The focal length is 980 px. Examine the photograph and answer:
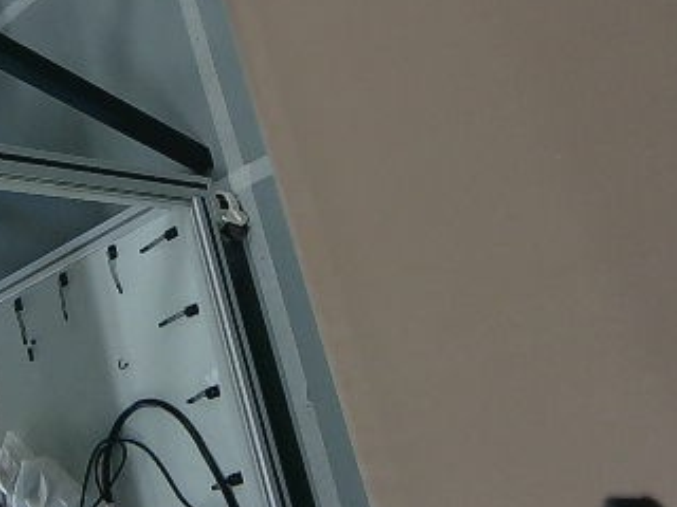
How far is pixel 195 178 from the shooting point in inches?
64.71

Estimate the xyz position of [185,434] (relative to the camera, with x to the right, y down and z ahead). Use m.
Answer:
(-0.253, 0.298, 1.637)

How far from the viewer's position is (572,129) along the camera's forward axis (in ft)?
1.677

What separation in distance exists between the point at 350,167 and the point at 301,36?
0.302 feet

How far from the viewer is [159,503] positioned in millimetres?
1653

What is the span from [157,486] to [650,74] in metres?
1.341

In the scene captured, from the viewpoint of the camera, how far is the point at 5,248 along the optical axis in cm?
203.7

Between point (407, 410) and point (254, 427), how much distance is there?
3.409 ft

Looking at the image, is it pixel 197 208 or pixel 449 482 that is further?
pixel 197 208

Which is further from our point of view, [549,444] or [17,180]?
[17,180]

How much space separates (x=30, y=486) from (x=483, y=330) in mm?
1465

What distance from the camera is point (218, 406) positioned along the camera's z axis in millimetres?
1604

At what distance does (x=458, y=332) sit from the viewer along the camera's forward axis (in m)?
0.540

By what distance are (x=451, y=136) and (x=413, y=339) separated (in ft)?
0.371

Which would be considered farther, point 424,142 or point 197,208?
point 197,208

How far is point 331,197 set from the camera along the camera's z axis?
58.7 centimetres

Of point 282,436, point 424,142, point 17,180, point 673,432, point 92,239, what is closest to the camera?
point 673,432

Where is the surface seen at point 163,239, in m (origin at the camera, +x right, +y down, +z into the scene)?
(-0.305, -0.023, 1.707)

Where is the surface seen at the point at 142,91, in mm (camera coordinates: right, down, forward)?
(-381, -315, 1880)

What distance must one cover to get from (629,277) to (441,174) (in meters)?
0.113

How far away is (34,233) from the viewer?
198.7 cm

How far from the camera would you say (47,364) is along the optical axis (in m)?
1.839

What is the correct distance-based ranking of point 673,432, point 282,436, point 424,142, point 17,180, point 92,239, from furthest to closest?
point 92,239 → point 282,436 → point 17,180 → point 424,142 → point 673,432
